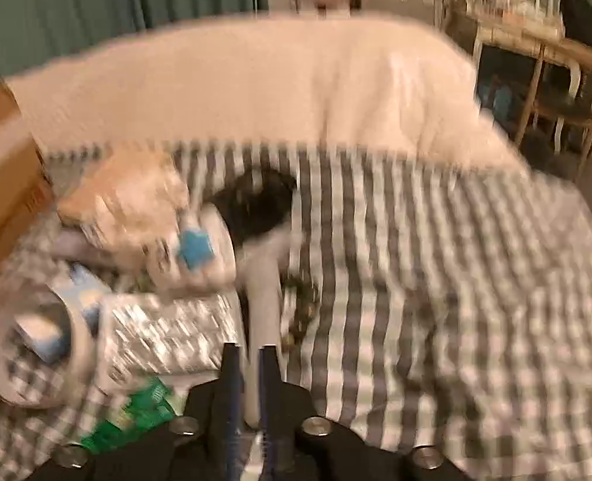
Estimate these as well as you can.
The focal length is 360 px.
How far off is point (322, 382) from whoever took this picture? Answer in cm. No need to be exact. Approximately 19 cm
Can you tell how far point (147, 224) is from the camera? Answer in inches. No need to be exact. Approximately 10 in
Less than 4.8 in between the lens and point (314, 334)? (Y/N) N
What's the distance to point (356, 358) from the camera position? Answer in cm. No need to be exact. Approximately 20 cm
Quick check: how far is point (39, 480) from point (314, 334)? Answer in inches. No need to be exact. Approximately 7 in
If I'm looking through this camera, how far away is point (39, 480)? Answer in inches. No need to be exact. Approximately 2 in
